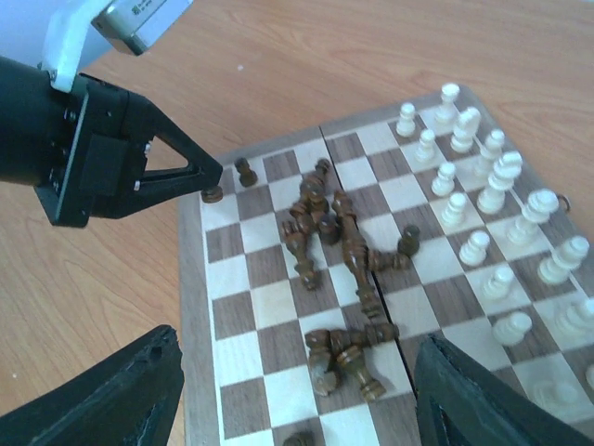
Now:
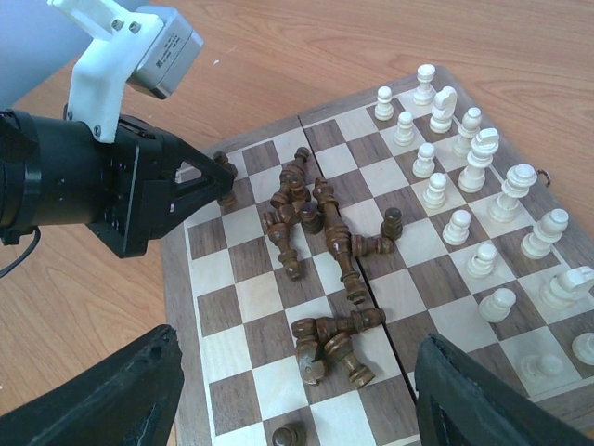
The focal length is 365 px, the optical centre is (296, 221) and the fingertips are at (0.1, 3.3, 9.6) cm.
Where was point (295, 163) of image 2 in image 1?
[315, 174]
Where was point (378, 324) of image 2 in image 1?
[391, 339]
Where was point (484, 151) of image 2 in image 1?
[506, 175]
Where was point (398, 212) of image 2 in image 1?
[416, 229]
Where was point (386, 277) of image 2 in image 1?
[401, 293]
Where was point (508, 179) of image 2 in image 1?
[528, 204]
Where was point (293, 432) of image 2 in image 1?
[303, 442]
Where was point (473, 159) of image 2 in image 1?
[495, 181]
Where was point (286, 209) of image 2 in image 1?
[304, 219]
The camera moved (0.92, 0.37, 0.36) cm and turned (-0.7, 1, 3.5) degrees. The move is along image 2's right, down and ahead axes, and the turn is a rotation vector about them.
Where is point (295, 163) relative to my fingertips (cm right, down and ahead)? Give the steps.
Match in image 1: (315, 174)
Lens distortion: small
Without the rotation = (315, 174) rotated by (0.7, -1, -3.5) degrees = (306, 169)
Parallax in x = 306 - 295 = 11 px
Pixels from centre = 306 - 296 = 10 px
Depth = (focal length × move right - pixels from centre × move ahead) / parallax = (365 × 0.92 - 10 × 0.36) / 11 = (335.8 - 3.6) / 11 = 332.2 / 11 = 30.2 cm
Right of the camera = (x - centre x) × depth / focal length = (295 - 296) × 30.2 / 365 = -0.1 cm
Down from the camera = (y - centre y) × depth / focal length = (163 - 221) × 30.2 / 365 = -4.8 cm
From the fingertips = (right, down, depth) - fingertips = (-0.1, -4.8, 30.2) - (0.1, 3.3, 9.6) = (-0.2, -8.1, 20.6) cm
Between the fingers? no
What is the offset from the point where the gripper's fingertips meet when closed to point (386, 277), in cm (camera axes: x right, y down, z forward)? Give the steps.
Match in image 1: (401, 293)
Lens distortion: small
Without the rotation = (401, 293) rotated by (0.7, -1, -3.5) degrees = (398, 282)
Parallax in x = 398 - 386 = 12 px
Pixels from centre = 398 - 296 = 102 px
Depth = (focal length × move right - pixels from centre × move ahead) / parallax = (365 × 0.92 - 102 × 0.36) / 12 = (335.8 - 36.72) / 12 = 299.08 / 12 = 24.9 cm
Right of the camera = (x - centre x) × depth / focal length = (386 - 296) × 24.9 / 365 = 6.1 cm
Down from the camera = (y - centre y) × depth / focal length = (277 - 221) × 24.9 / 365 = 3.8 cm
From the fingertips = (right, down, depth) - fingertips = (6.1, 3.8, 24.9) - (0.1, 3.3, 9.6) = (6.0, 0.5, 15.3) cm
Between the fingers? no
